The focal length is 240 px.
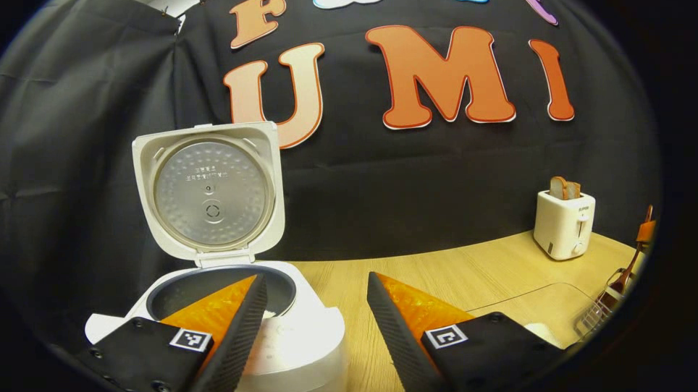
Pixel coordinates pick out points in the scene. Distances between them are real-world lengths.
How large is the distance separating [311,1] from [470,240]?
99.7 centimetres

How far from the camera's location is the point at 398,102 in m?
0.493

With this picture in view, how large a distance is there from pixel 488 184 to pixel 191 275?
2.341ft

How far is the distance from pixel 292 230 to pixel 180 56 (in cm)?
100.5

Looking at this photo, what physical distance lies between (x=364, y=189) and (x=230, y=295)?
496 millimetres

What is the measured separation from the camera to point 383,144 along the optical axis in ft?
1.763

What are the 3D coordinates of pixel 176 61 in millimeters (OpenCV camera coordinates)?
(-742, -674, 647)

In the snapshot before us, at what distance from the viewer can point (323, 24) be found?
1.612 ft

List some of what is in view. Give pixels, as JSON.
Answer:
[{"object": "wire chopstick holder", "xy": [594, 320]}, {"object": "spoon", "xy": [623, 279]}, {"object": "white rice cooker", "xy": [291, 354]}, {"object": "clear container", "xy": [537, 308]}]

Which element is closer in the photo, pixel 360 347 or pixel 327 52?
pixel 360 347

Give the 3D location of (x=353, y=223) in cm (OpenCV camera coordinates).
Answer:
(1.4, 8.7, 63.1)

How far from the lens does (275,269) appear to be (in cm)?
32.9

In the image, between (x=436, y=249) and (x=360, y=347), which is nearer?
(x=360, y=347)

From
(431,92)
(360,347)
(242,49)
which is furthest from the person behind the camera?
(242,49)

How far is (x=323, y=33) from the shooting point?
0.495m

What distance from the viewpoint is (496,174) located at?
548mm

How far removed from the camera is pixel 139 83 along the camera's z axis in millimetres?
494

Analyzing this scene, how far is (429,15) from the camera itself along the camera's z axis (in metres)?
0.421
